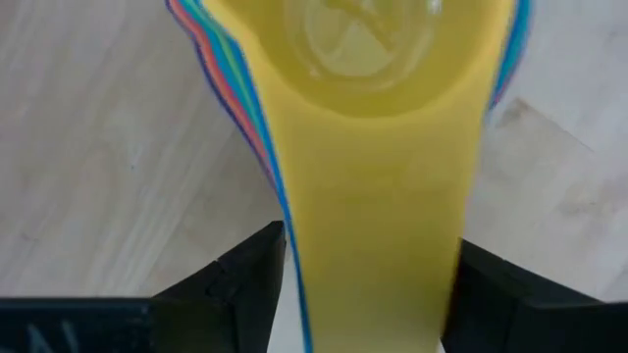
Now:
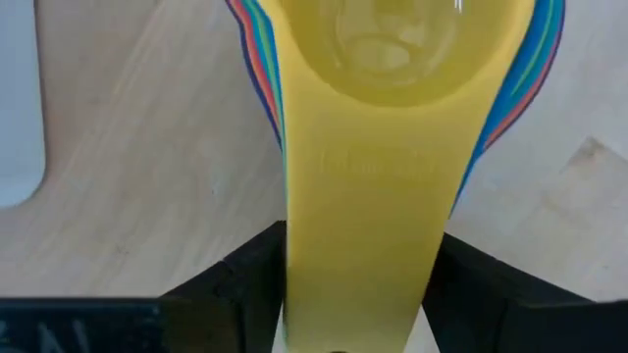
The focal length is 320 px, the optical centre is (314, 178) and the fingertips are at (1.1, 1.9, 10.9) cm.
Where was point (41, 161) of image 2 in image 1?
out of view
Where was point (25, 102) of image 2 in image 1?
out of view
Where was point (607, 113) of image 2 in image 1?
[532, 74]
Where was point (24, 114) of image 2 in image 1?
out of view
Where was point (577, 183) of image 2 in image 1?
[507, 146]
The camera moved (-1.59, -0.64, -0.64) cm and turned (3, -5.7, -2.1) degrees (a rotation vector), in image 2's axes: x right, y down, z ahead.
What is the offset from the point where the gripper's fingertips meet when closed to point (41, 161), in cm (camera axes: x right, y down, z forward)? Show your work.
In image 1: out of view, so can't triangulate
Estimated depth ≈ 14.3 cm
Right of the camera ≈ -12.4 cm
Down from the camera ≈ -0.8 cm
From the fingertips = (right, down, depth) − fingertips = (-12.4, -0.8, 14.3) − (1.1, 1.9, 10.9) = (-13.5, -2.7, 3.4) cm
Between the fingers? no
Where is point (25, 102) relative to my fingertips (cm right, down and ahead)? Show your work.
In image 1: out of view, so can't triangulate
Estimated depth ≈ 13.7 cm
Right of the camera ≈ -12.6 cm
Down from the camera ≈ -3.3 cm
From the fingertips = (right, down, depth) − fingertips = (-12.6, -3.3, 13.7) − (1.1, 1.9, 10.9) = (-13.7, -5.2, 2.8) cm
Between the fingers? no
